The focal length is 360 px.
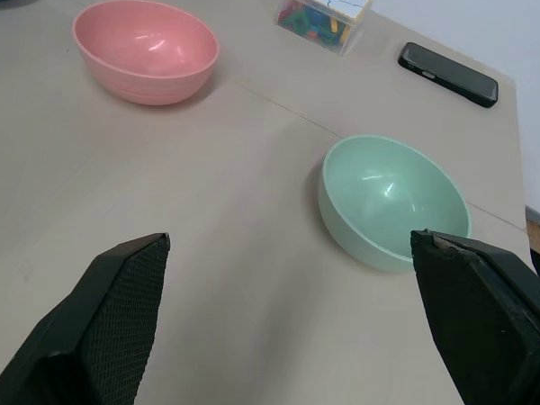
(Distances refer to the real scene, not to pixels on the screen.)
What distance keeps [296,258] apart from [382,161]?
0.454ft

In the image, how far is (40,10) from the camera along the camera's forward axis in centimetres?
40.3

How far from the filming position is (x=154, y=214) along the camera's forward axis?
0.284 meters

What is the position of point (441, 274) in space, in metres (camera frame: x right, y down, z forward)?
(0.040, 0.017, 0.084)

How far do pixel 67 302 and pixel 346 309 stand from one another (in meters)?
0.242

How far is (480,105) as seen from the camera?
0.574 metres

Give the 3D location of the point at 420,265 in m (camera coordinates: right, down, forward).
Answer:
(0.040, 0.017, 0.096)

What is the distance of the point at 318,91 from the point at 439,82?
0.241 metres

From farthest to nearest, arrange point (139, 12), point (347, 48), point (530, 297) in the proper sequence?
point (347, 48) → point (139, 12) → point (530, 297)

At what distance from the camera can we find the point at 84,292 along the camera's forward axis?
6.5 centimetres

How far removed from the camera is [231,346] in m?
0.234

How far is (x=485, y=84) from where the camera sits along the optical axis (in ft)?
1.957

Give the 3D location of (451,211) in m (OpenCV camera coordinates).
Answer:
(0.161, 0.008, 0.319)

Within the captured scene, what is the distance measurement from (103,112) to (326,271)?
25.5 cm

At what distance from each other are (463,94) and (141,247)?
24.54 inches

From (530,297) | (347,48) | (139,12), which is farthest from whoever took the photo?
(347,48)

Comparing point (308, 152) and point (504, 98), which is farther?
point (504, 98)

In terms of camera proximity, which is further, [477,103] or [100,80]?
[477,103]

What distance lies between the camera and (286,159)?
1.198 ft

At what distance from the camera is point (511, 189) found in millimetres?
449

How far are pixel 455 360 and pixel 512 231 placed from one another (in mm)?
394

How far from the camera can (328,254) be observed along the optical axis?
0.305 metres
